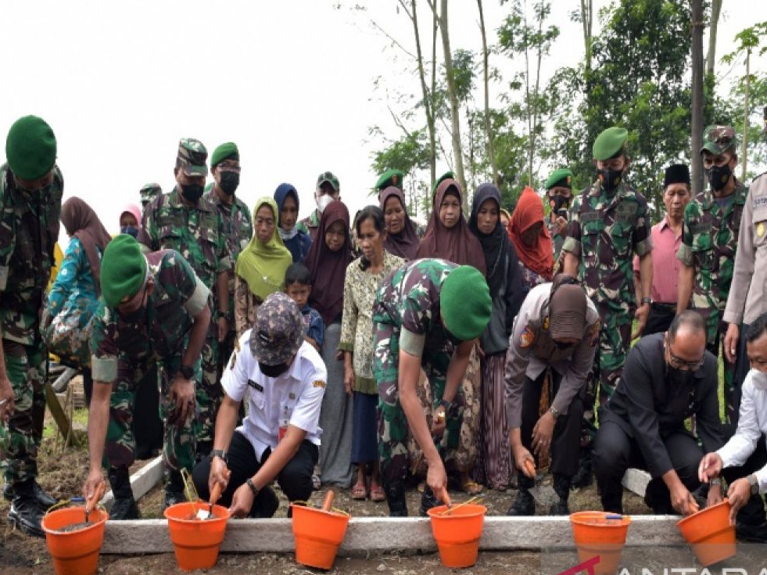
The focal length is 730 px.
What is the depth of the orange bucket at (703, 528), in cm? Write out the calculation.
Opposite edges: (679, 530), (730, 506)
Actual size ≈ 25.3 cm
Apparent size = √((730 - 679)² + (530 - 506)²) = 56 px
Depth = focal length × actual size / apparent size = 730 × 25.3 / 56 = 329.8 cm
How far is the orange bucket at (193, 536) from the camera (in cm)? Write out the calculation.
Opposite edges: (196, 501), (196, 570)
Actual size ≈ 30.9 cm
Apparent size = 570 - 501 = 69 px
Depth = focal length × actual size / apparent size = 730 × 30.9 / 69 = 326.9 cm
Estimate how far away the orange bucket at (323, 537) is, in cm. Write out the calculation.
Opposite edges: (320, 508), (320, 570)
Actual size ≈ 27.4 cm
Apparent size = 570 - 508 = 62 px
Depth = focal length × actual size / apparent size = 730 × 27.4 / 62 = 322.6 cm
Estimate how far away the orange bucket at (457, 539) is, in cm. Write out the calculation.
Opposite edges: (457, 504), (457, 569)
Actual size ≈ 29.1 cm
Apparent size = 569 - 504 = 65 px
Depth = focal length × actual size / apparent size = 730 × 29.1 / 65 = 326.8 cm
